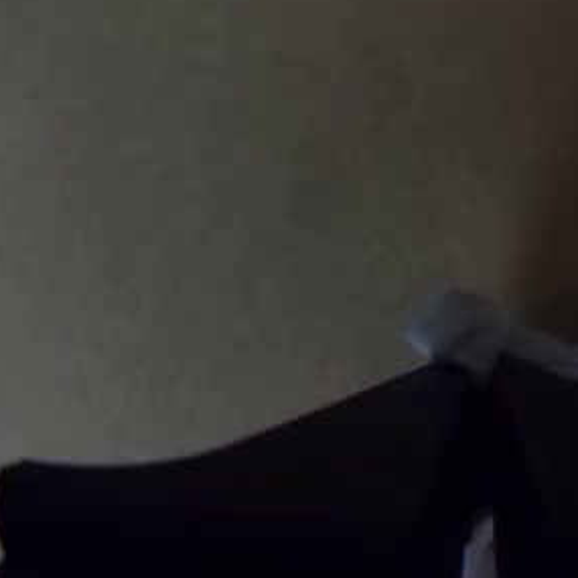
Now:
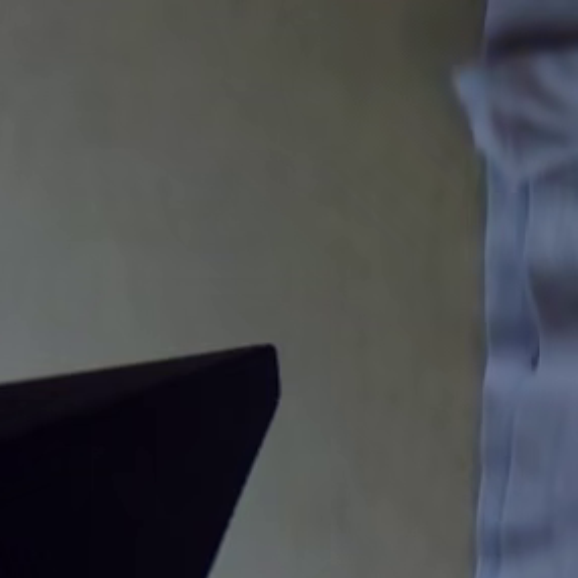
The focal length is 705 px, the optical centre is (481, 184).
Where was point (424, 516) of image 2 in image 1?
out of view
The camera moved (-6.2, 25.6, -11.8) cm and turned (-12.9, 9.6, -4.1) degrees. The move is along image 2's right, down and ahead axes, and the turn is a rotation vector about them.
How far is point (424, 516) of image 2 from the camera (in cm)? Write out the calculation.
In image 1: out of view, so can't triangulate
Depth by eye ≈ 23.3 cm
